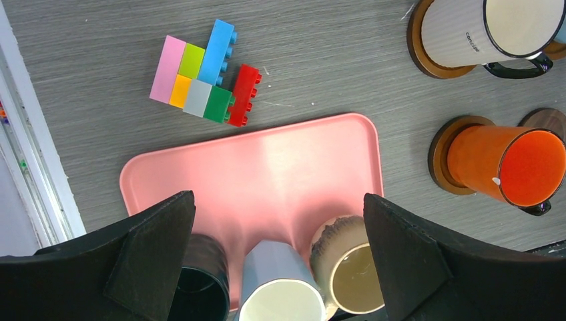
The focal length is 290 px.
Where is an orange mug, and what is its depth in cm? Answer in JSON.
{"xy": [506, 160], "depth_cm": 30.1}
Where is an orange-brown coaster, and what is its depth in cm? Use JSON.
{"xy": [462, 122], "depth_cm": 37.6}
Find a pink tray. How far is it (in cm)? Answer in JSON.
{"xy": [279, 178], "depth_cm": 35.9}
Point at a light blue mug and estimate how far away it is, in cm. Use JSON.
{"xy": [279, 297], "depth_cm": 26.5}
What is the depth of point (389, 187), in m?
0.39
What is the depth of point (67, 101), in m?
0.30
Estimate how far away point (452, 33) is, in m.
0.29
